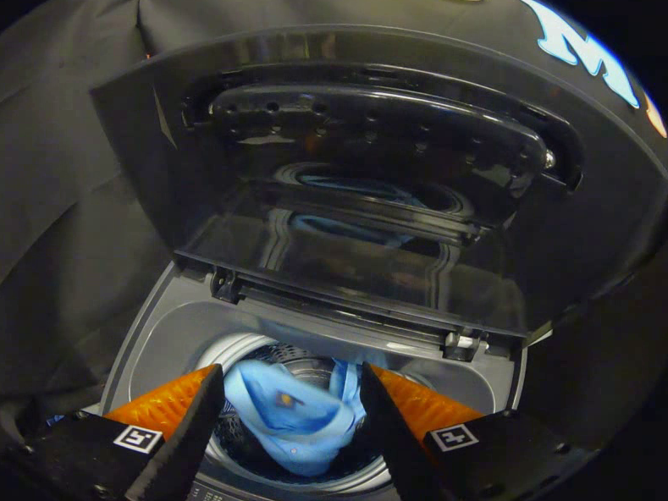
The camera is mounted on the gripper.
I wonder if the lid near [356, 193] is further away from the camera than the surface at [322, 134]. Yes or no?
Yes.
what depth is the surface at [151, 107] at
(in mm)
119
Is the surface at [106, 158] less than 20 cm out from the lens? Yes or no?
No.
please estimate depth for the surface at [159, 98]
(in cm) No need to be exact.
11
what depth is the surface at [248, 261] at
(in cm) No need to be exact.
23
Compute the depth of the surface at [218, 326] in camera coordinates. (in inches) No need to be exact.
9
